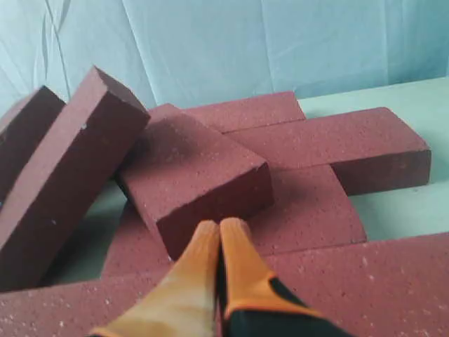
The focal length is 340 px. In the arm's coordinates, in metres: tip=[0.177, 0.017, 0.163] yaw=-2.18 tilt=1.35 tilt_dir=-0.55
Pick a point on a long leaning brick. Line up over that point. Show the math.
Long leaning brick: pixel (70, 176)
Going straight down, the gripper lands: below the image
Gap right in the image ≈ -0.163 m
Gap up in the image ≈ 0.181 m
Image right, in the arm's axes = (cos(yaw), sin(yaw)) = (cos(-2.18), sin(-2.18)) = (-0.572, -0.820)
Image up, in the arm's axes = (-sin(yaw), cos(yaw)) = (0.820, -0.572)
Move = gap right · image right + gap up · image up = -0.163 · (-0.572, -0.820) + 0.181 · (0.820, -0.572) = (0.242, 0.030) m
New position = tip + move = (0.177, 0.017) + (0.242, 0.030) = (0.419, 0.047) m
Length of the move = √(0.242² + 0.030²) = 0.244 m
Lined up before moving (within 0.02 m)? 0.244 ≥ 0.02, so no
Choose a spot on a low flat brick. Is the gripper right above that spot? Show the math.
Low flat brick: pixel (309, 203)
Going straight down, the gripper lands: below the image
Gap right in the image ≈ 0.055 m
Gap up in the image ≈ 0.169 m
Image right, in the arm's axes = (cos(yaw), sin(yaw)) = (cos(-2.18), sin(-2.18)) = (-0.572, -0.820)
Image up, in the arm's axes = (-sin(yaw), cos(yaw)) = (0.820, -0.572)
Move = gap right · image right + gap up · image up = 0.055 · (-0.572, -0.820) + 0.169 · (0.820, -0.572) = (0.107, -0.142) m
New position = tip + move = (0.177, 0.017) + (0.107, -0.142) = (0.284, -0.125) m
Length of the move = √(0.107² + (-0.142)²) = 0.178 m
Lined up (within 0.02 m)? 0.178 ≥ 0.02, so no
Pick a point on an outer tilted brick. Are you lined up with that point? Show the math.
Outer tilted brick: pixel (21, 127)
Going straight down, the gripper lands: below the image
Gap right in the image ≈ -0.280 m
Gap up in the image ≈ 0.313 m
Image right, in the arm's axes = (cos(yaw), sin(yaw)) = (cos(-2.18), sin(-2.18)) = (-0.572, -0.820)
Image up, in the arm's axes = (-sin(yaw), cos(yaw)) = (0.820, -0.572)
Move = gap right · image right + gap up · image up = -0.280 · (-0.572, -0.820) + 0.313 · (0.820, -0.572) = (0.417, 0.051) m
New position = tip + move = (0.177, 0.017) + (0.417, 0.051) = (0.594, 0.068) m
Length of the move = √(0.417² + 0.051²) = 0.420 m
Lined up (within 0.02 m)? 0.420 ≥ 0.02, so no
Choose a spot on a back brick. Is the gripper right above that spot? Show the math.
Back brick: pixel (246, 112)
Going straight down, the gripper lands: below the image
Gap right in the image ≈ 0.006 m
Gap up in the image ≈ 0.404 m
Image right, in the arm's axes = (cos(yaw), sin(yaw)) = (cos(-2.18), sin(-2.18)) = (-0.572, -0.820)
Image up, in the arm's axes = (-sin(yaw), cos(yaw)) = (0.820, -0.572)
Move = gap right · image right + gap up · image up = 0.006 · (-0.572, -0.820) + 0.404 · (0.820, -0.572) = (0.328, -0.236) m
New position = tip + move = (0.177, 0.017) + (0.328, -0.236) = (0.505, -0.219) m
Length of the move = √(0.328² + (-0.236)²) = 0.404 m
Lined up (within 0.02 m)? 0.404 ≥ 0.02, so no
